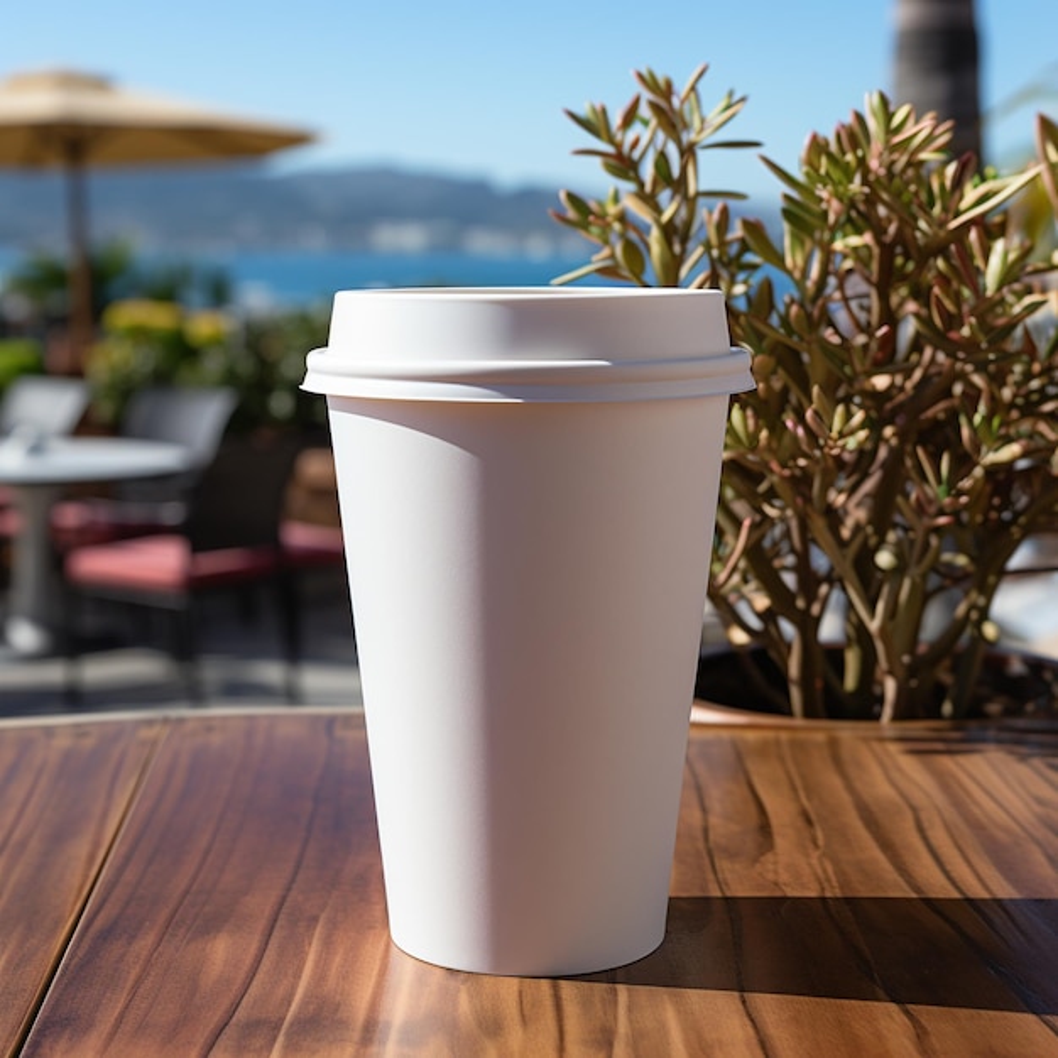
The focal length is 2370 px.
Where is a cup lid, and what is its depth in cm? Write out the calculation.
Position in the image: (529, 345)
Edge pixels: (310, 355), (746, 352)
Size in the image = √((746 - 310)² + (355 - 352)²) = 436 px
Real size ≈ 9.2 cm
Distance from the camera = focal length · real size / size in the image = 2370 · 9.2 / 436 = 50.0 cm
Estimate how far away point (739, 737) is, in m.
0.565
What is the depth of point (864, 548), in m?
0.577
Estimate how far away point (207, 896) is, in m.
0.523
